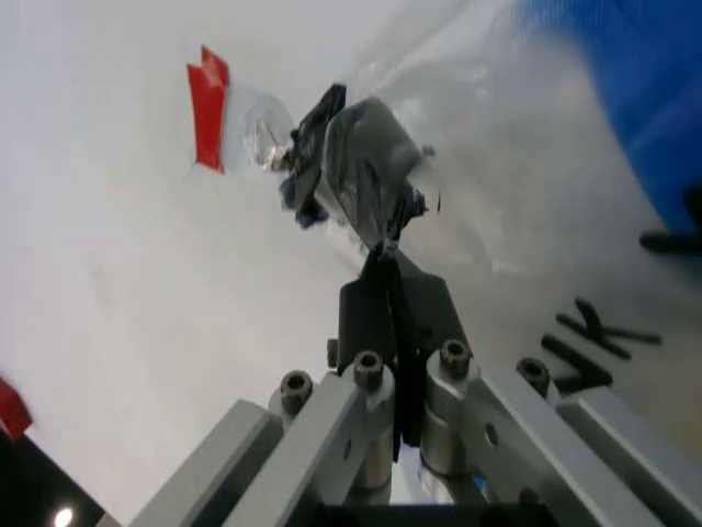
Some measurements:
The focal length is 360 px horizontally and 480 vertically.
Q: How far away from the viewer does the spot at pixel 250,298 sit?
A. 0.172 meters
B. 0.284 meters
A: B
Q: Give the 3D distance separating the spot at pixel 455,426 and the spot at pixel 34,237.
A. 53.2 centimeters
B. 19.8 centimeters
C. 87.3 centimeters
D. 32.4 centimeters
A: A
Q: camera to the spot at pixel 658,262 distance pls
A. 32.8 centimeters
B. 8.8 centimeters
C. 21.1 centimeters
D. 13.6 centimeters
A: D
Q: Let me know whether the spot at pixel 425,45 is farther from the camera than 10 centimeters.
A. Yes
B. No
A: A
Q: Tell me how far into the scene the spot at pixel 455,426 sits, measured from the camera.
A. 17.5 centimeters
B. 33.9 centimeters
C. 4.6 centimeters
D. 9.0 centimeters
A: D
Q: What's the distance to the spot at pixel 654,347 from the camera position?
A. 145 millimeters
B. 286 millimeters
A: A
